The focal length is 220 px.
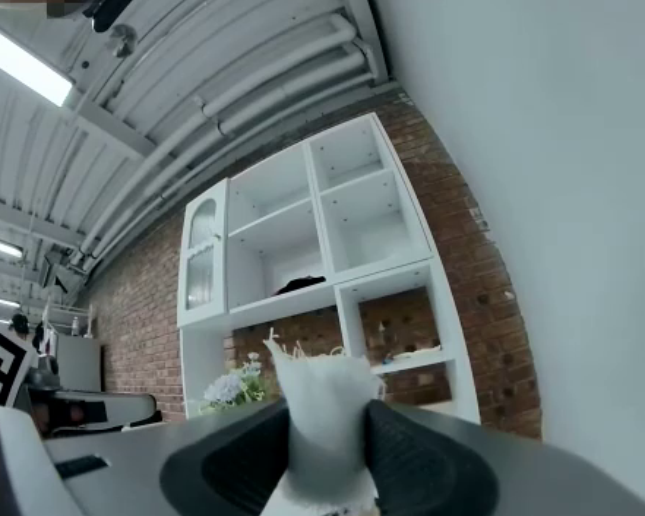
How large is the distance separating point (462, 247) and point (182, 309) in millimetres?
1164

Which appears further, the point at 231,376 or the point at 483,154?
the point at 483,154

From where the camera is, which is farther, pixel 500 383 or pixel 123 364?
pixel 123 364

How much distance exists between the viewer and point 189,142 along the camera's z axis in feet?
5.228

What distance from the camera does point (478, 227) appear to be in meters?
0.788

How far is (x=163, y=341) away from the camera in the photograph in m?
1.287

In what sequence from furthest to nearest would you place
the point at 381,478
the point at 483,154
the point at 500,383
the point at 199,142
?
the point at 199,142 > the point at 483,154 > the point at 500,383 > the point at 381,478

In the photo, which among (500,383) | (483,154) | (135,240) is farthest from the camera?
(135,240)

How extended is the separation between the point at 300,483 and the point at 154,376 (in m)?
1.819

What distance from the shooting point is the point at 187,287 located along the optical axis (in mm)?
853

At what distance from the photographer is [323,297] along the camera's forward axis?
72.5cm

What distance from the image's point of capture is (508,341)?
0.602m

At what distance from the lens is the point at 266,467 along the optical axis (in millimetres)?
65

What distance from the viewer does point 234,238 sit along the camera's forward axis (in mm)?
885

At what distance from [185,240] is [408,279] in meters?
0.974

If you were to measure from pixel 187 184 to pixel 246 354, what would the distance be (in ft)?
5.050

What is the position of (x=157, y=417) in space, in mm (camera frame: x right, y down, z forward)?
(-1137, 1030, 1052)

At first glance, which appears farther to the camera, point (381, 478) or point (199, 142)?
point (199, 142)

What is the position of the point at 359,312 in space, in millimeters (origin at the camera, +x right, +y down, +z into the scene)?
(136, 199, 793)

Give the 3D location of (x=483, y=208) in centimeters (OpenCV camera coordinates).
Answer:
(64.2, -21.9, 78.2)

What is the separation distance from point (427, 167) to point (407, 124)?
340mm

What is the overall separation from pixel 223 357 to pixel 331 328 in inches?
21.94

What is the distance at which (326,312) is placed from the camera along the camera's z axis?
90.4cm
